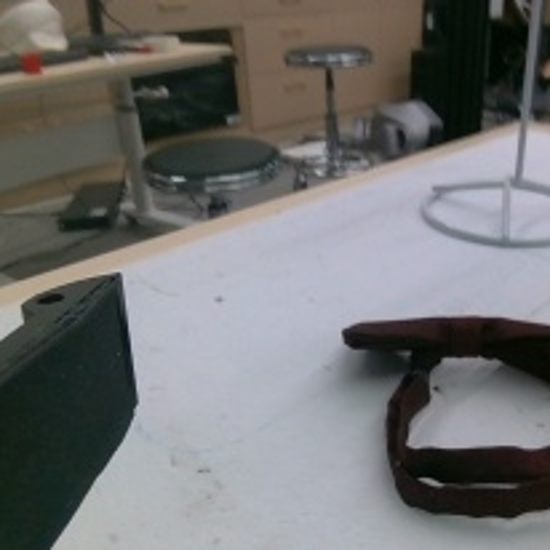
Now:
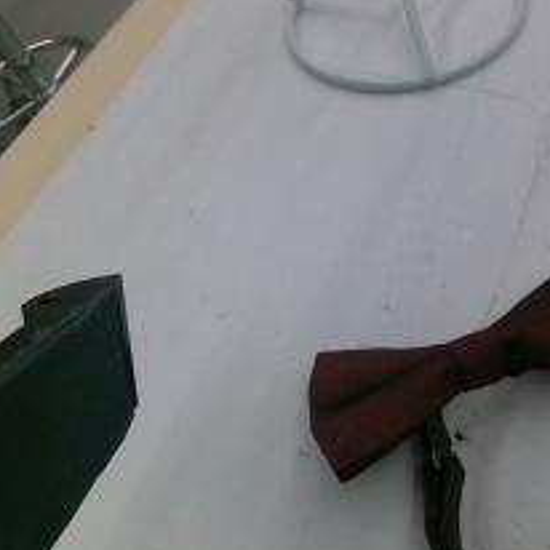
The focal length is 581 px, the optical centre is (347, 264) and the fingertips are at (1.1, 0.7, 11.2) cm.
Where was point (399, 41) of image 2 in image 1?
[493, 223]
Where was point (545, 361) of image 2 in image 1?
[505, 337]
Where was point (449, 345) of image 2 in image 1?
[449, 320]
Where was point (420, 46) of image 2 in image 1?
[504, 224]
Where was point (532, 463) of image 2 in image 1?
[480, 415]
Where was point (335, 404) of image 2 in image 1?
[358, 344]
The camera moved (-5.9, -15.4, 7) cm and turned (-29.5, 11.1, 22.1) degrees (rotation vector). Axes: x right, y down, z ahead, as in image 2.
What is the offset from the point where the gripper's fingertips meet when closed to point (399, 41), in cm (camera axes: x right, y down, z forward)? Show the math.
In image 1: (493, 223)
Lens distortion: small
Corrected for the turn = (493, 223) rotated by (29.5, -11.1, -22.1) degrees = (300, -151)
Shift in y = -151 - 41 = -192 px
Pixels from centre = -151 - 264 = -415 px
Depth = (focal length · move down - pixels from centre · move ahead) / shift = (581 · (-15.4) - (-415) · 7) / (-192) = (-8947.4 - (-2905)) / (-192) = -6042.4 / (-192) = 31.5 cm
Right of the camera = (x - centre x) · depth / focal length = (399 - 347) · 31.5 / 581 = 2.8 cm
Down from the camera = (y - centre y) · depth / focal length = (41 - 264) · 31.5 / 581 = -12.1 cm
Offset = (right, down, depth) - fingertips = (2.8, -12.1, 31.5) - (1.1, 0.7, 11.2) = (1.7, -12.8, 20.3) cm
Would the fingertips close on that exact spot? no
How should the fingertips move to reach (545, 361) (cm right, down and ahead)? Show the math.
In image 1: (505, 337)
Lens distortion: small
Corrected for the turn = (505, 337) rotated by (29.5, -11.1, -22.1) degrees = (354, -14)
Shift in y = -14 - 361 = -375 px
Pixels from centre = -14 - 264 = -278 px
Depth = (focal length · move down - pixels from centre · move ahead) / shift = (581 · (-15.4) - (-278) · 7) / (-375) = (-8947.4 - (-1946)) / (-375) = -7001.4 / (-375) = 18.7 cm
Right of the camera = (x - centre x) · depth / focal length = (545 - 347) · 18.7 / 581 = 6.4 cm
Down from the camera = (y - centre y) · depth / focal length = (361 - 264) · 18.7 / 581 = 3.1 cm
Offset = (right, down, depth) - fingertips = (6.4, 3.1, 18.7) - (1.1, 0.7, 11.2) = (5.3, 2.4, 7.5) cm
Would the fingertips close on that exact spot? no
